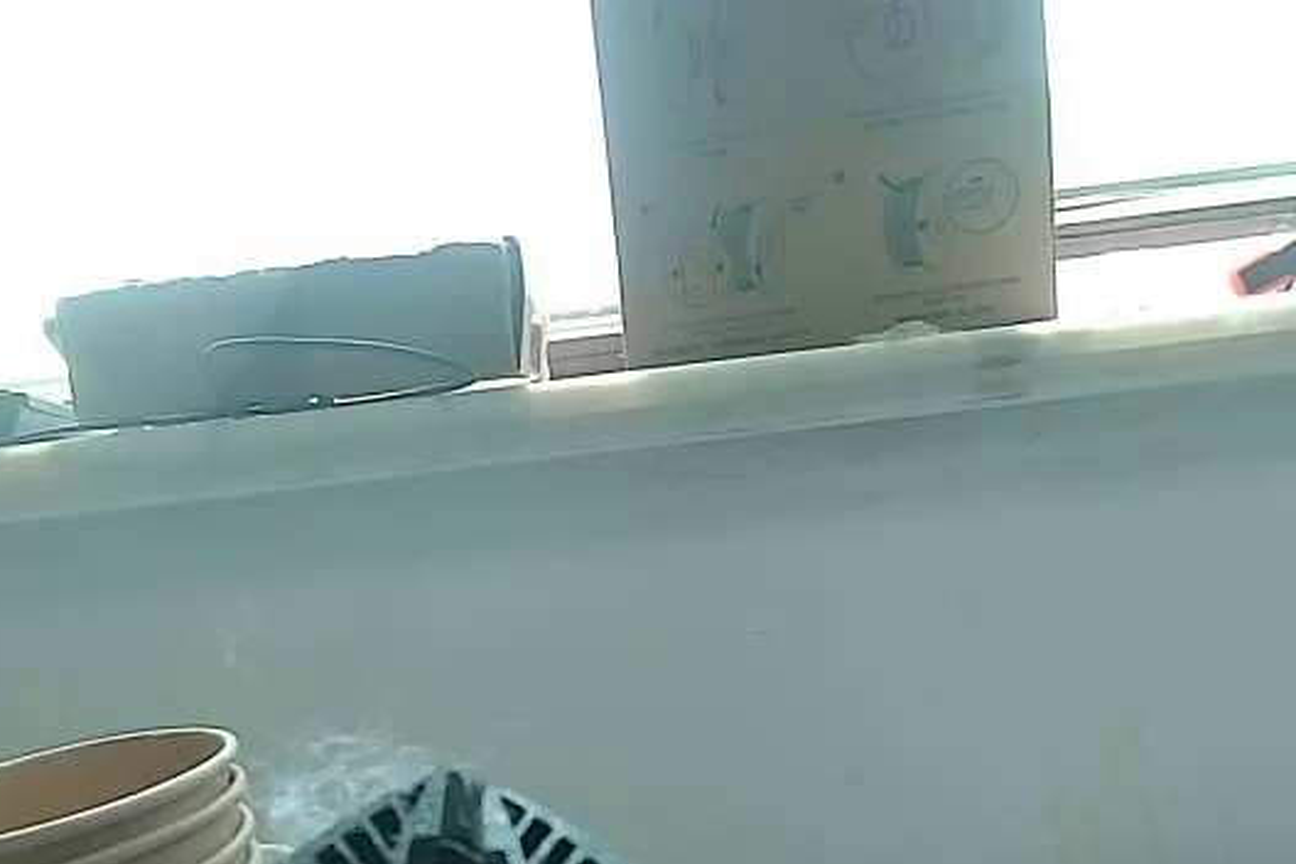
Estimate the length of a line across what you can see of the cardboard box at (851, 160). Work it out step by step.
True size: about 17.9 cm
Opposite edges: (611, 184), (1048, 141)
Apparent size = sqrt((1048 - 611)^2 + (184 - 141)^2) = 439 px
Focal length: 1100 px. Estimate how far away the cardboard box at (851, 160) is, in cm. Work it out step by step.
Distance from the camera = focal length * true size / apparent size = 1100 * 17.9 / 439 = 44.9 cm
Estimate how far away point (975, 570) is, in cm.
46.7
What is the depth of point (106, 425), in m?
0.460
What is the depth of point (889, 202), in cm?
46.8
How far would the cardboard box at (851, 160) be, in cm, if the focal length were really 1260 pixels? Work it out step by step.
Distance from the camera = focal length * true size / apparent size = 1260 * 17.9 / 439 = 51.4 cm
